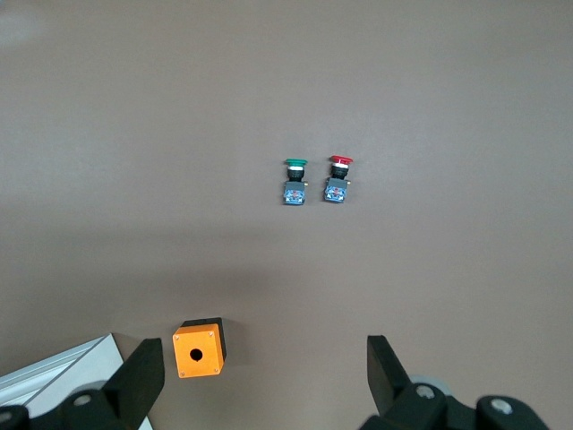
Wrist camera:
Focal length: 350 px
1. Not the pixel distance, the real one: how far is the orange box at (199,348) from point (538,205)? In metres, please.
0.646 m
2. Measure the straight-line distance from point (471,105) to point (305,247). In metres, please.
0.382 m
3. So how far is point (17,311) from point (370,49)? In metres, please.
0.809 m
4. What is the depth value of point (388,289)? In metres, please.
0.633 m
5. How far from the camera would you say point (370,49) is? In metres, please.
0.592 m
